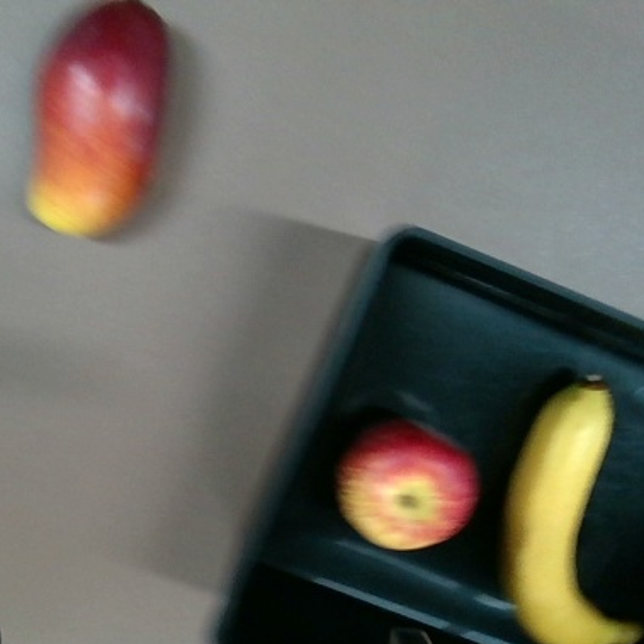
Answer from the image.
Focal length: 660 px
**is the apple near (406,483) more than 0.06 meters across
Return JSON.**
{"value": true}

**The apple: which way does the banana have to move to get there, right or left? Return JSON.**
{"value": "left"}

